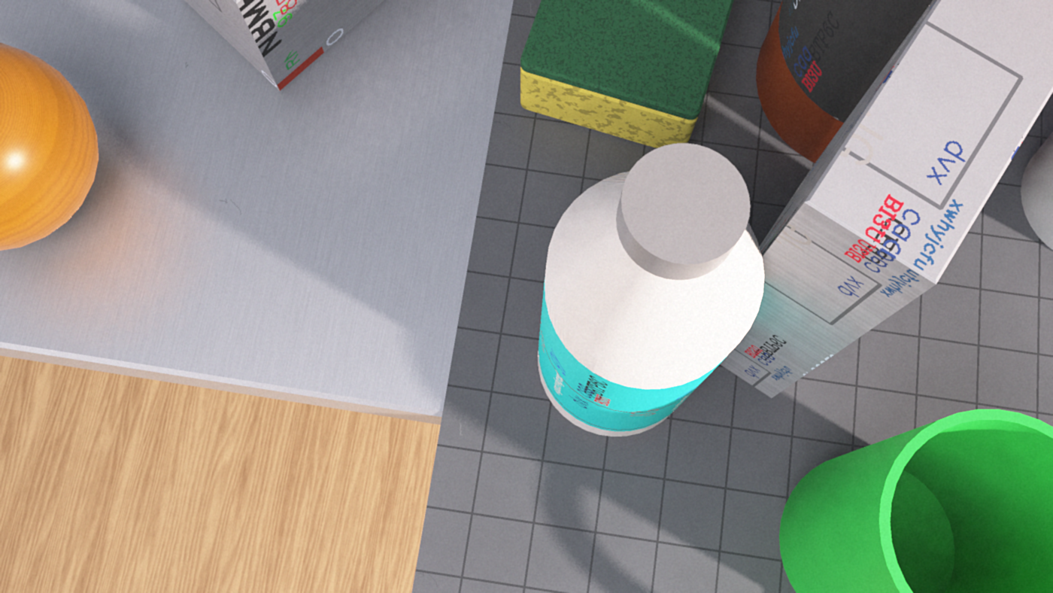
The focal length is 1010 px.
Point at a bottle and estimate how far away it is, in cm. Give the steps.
Pixel: (647, 289)
Opposite edges: (565, 211), (722, 361)
Apparent size = √((722 − 565)² + (361 − 211)²) = 217 px
Real size ≈ 6.0 cm
Depth = focal length × real size / apparent size = 1010 × 6.0 / 217 = 27.9 cm
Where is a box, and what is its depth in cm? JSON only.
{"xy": [898, 183], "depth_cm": 25.0}
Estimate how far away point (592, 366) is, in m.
0.29
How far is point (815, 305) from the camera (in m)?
0.30
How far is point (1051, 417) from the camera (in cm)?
40.2
